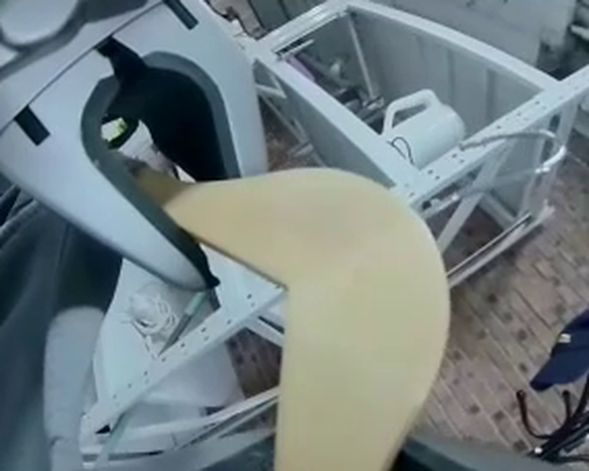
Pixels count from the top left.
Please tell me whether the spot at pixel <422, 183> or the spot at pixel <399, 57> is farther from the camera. The spot at pixel <399, 57>
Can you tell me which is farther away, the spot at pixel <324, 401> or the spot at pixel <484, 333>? The spot at pixel <484, 333>
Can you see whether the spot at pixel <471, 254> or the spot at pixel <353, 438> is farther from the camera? The spot at pixel <471, 254>
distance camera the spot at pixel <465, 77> 0.788 m
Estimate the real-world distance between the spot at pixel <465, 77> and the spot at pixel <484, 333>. 0.833 m
